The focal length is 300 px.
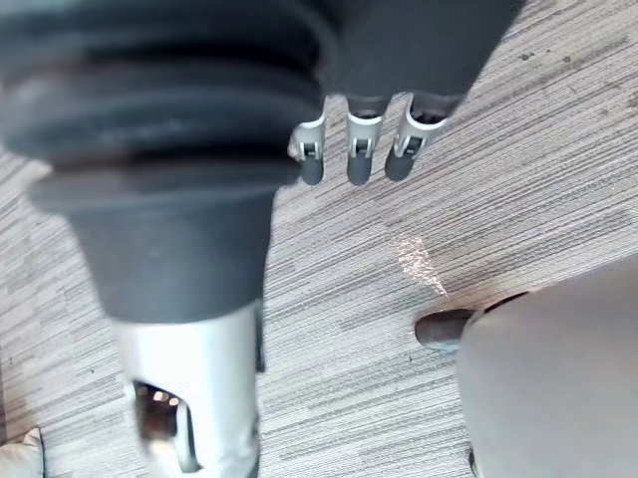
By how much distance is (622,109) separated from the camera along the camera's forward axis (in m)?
0.500

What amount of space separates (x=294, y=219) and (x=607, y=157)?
1.919 ft

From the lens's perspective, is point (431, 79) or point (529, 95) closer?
point (431, 79)

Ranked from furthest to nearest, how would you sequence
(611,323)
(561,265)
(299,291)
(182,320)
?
(299,291) > (561,265) > (611,323) > (182,320)

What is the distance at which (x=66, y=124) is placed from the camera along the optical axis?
3.7 centimetres

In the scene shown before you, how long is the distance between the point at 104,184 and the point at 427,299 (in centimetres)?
60.6

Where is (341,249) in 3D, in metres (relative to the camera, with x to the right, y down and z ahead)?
(0.068, -0.001, 0.651)

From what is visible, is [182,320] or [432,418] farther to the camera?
[432,418]

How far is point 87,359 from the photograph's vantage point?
85.8 centimetres

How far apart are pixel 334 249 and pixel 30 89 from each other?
0.627 meters

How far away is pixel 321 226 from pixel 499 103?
42.2 centimetres

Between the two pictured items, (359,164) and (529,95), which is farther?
(529,95)

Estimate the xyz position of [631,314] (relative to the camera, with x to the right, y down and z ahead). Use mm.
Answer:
(151, 30, 137)

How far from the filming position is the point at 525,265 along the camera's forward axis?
1.740 feet

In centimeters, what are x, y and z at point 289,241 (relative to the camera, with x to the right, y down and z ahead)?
(-4.8, -2.0, 69.7)

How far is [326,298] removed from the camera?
64.8 cm

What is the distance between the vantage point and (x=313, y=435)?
0.615 metres

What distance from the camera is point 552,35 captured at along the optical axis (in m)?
0.556

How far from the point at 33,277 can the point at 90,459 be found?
627 mm

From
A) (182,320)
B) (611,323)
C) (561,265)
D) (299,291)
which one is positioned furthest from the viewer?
(299,291)

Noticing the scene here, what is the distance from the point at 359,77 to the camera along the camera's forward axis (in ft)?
0.201

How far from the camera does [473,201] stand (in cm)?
57.3

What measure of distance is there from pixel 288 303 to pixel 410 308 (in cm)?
26.0
